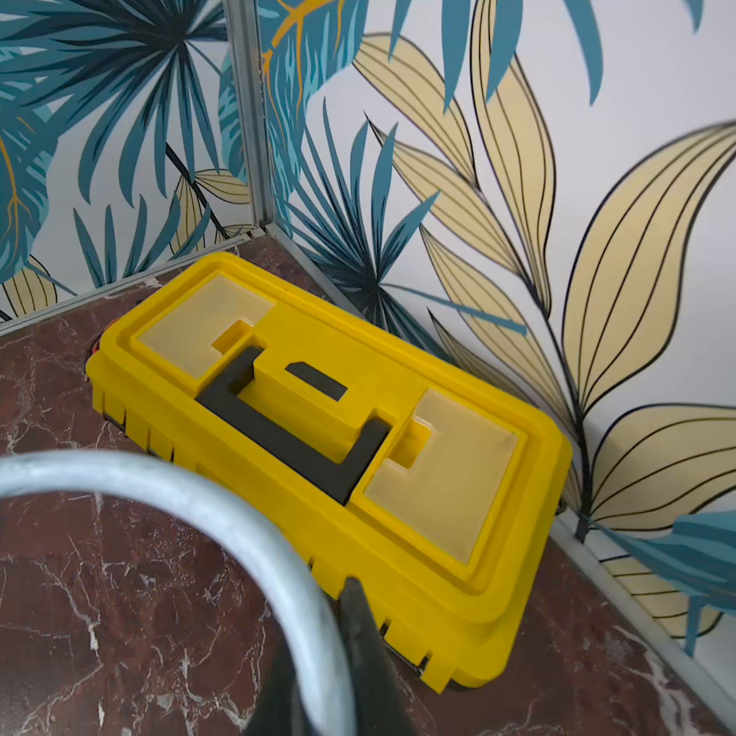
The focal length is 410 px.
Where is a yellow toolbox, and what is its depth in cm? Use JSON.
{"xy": [398, 466], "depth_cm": 26.6}
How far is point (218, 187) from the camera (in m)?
0.71
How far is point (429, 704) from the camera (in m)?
0.34
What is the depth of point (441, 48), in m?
0.35
